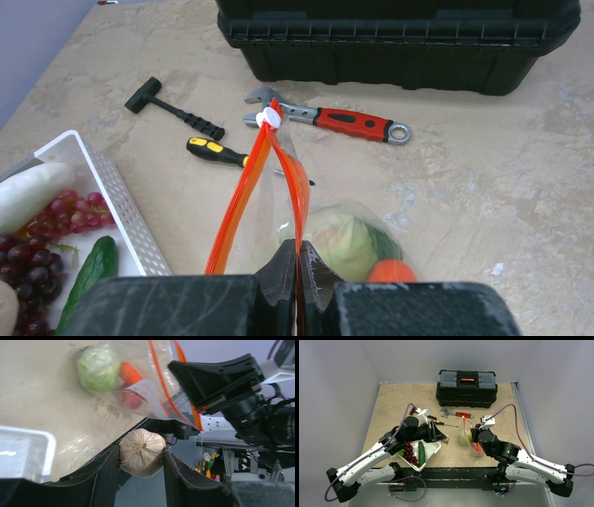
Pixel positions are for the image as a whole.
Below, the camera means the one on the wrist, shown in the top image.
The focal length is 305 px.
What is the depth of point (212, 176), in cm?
44.3
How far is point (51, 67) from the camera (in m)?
0.659
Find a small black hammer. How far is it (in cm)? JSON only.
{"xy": [172, 112], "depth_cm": 50.7}
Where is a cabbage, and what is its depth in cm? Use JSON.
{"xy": [339, 241], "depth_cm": 27.2}
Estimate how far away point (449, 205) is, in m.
0.358
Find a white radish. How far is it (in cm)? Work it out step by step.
Pixel: (31, 192)
Endpoints: (16, 175), (43, 208)
Size in the image = √((43 − 16)² + (208 − 175)²) = 43 px
Physical size ≈ 5.3 cm
Depth = focal length × physical size / size in the image = 305 × 5.3 / 43 = 37.6 cm
